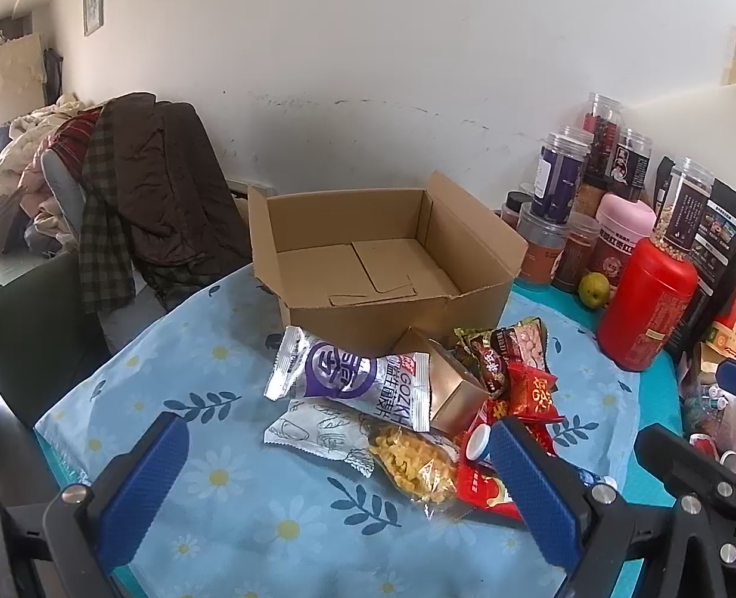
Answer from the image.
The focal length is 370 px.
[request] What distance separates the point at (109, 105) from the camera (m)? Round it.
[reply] It's about 0.62 metres away.
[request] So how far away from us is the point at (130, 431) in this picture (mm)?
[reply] Maybe 248 millimetres.
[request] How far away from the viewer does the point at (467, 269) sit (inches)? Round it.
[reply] 18 inches from the camera.
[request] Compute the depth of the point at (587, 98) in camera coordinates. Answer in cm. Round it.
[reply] 48 centimetres or so.
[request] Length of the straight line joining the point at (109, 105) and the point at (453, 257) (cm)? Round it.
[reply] Around 84 centimetres, point to point.
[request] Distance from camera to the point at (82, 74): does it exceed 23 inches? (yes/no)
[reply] Yes
